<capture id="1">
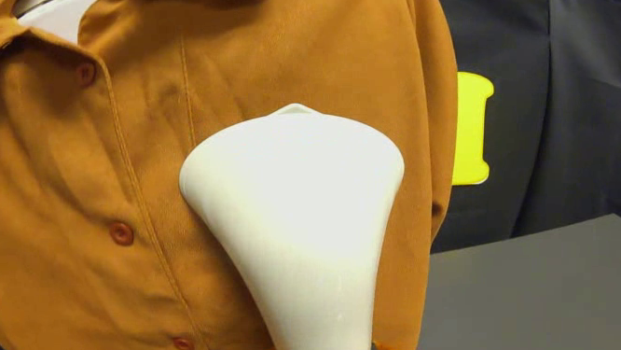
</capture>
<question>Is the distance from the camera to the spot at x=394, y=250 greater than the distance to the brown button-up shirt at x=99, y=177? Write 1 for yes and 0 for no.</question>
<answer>1</answer>
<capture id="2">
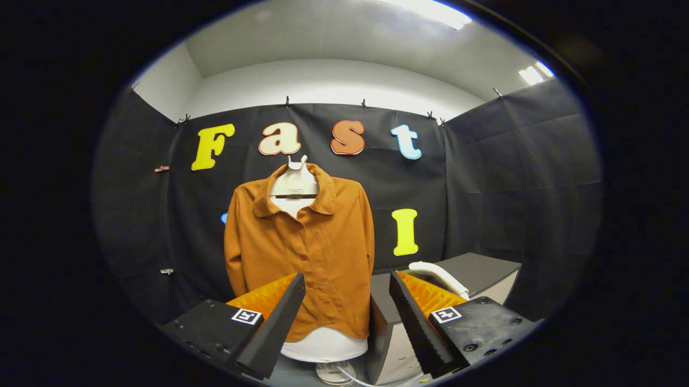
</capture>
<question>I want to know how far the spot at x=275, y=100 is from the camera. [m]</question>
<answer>The spot at x=275, y=100 sits about 0.952 m away.</answer>
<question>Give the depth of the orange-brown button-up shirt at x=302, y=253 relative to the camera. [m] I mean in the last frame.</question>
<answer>I'd say 0.431 m.</answer>
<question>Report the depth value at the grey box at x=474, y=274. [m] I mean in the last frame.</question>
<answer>Depth: 0.424 m.</answer>
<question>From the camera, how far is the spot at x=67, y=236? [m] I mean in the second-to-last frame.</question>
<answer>Looks like 0.134 m.</answer>
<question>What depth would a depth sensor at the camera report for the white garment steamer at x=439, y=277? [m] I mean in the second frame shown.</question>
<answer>Looks like 0.434 m.</answer>
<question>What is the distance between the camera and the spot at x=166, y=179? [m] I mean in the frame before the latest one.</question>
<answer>About 0.139 m.</answer>
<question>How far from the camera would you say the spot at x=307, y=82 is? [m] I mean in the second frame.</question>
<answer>Somewhere near 1.042 m.</answer>
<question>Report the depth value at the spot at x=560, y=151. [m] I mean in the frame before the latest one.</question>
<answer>Somewhere near 0.683 m.</answer>
